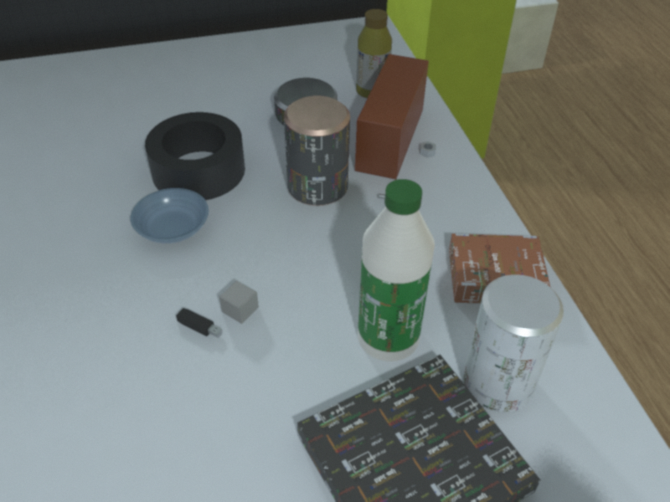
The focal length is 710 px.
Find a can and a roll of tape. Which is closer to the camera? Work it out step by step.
Can: pixel (512, 341), depth ≈ 56.8 cm
Roll of tape: pixel (193, 140), depth ≈ 89.2 cm
Comparison: 56.8 < 89.2
Answer: can
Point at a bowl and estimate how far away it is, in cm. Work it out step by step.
Location: (169, 215)
Edges: (131, 215), (207, 215)
Apparent span = 207 − 131 = 76 px
True span ≈ 8.5 cm
Depth = focal length × true span / apparent span = 710 × 8.5 / 76 = 79.4 cm
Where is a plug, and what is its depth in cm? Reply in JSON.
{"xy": [198, 323], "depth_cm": 69.9}
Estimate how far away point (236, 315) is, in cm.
70.8
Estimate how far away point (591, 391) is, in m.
0.663
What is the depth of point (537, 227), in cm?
196.4
